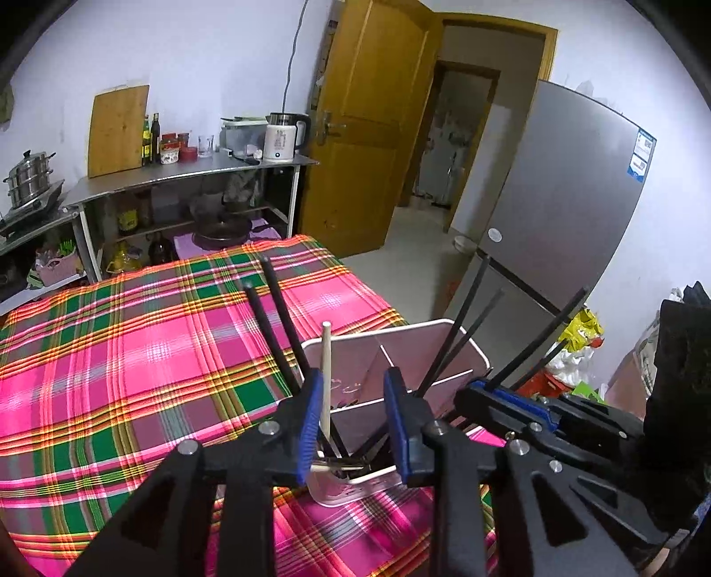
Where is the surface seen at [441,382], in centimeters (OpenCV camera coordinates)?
(7.2, 6.1, 20.4)

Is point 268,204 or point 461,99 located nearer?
point 268,204

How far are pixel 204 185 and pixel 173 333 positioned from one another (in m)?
1.245

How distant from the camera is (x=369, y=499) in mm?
221

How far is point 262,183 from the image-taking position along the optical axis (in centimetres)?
142.1

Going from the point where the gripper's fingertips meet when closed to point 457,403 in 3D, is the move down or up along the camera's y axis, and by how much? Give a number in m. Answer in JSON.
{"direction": "down", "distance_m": 0.018}

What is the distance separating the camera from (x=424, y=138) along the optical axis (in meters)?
2.789

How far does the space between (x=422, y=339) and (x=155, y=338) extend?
0.333m

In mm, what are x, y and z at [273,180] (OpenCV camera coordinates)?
(-458, -730, 1443)

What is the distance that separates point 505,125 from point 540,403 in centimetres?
285.0

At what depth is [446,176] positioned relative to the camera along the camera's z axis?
136.24 inches

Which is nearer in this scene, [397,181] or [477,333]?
[477,333]

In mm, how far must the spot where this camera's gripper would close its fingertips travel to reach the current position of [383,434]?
101

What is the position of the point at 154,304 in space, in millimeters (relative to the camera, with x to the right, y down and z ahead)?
(-305, -1, 347)

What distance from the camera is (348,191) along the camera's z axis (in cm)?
157.2

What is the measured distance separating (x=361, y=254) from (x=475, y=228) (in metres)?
1.430

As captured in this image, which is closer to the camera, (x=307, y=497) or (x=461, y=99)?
(x=307, y=497)

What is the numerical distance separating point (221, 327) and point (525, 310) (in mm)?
1010

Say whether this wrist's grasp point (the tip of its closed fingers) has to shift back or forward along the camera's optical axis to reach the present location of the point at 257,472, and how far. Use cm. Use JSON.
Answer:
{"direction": "back", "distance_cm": 7.1}

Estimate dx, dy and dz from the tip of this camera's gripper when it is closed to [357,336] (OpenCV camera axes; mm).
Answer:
(5, -11, 73)

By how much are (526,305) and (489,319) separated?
7.10 inches

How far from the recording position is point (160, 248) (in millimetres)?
1193

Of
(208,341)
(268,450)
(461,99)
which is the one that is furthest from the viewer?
(461,99)

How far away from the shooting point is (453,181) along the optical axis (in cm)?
349.3

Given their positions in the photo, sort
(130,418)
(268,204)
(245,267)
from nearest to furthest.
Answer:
(130,418) → (245,267) → (268,204)

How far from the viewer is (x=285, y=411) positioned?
0.294 feet

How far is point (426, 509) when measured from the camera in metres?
0.216
